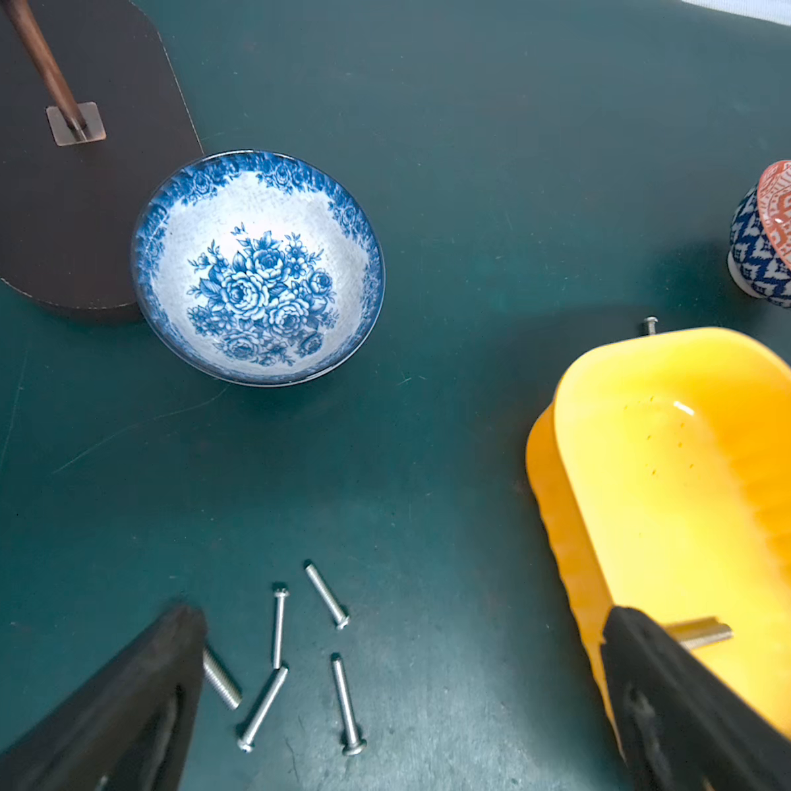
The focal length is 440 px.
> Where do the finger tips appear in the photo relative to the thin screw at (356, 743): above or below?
The finger tips appear above the thin screw at (356, 743) in the photo.
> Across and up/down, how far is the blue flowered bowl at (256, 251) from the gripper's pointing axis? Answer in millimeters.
Aligning the claw with the blue flowered bowl at (256, 251) in the gripper frame takes 86 millimeters left and 37 millimeters up.
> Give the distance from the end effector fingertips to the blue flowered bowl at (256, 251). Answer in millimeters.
About 217 millimeters from the blue flowered bowl at (256, 251).
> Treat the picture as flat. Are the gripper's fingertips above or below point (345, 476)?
The gripper's fingertips appear below point (345, 476) in the picture.
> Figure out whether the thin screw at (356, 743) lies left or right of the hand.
The answer is left.
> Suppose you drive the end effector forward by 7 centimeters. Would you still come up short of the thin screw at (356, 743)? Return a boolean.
False
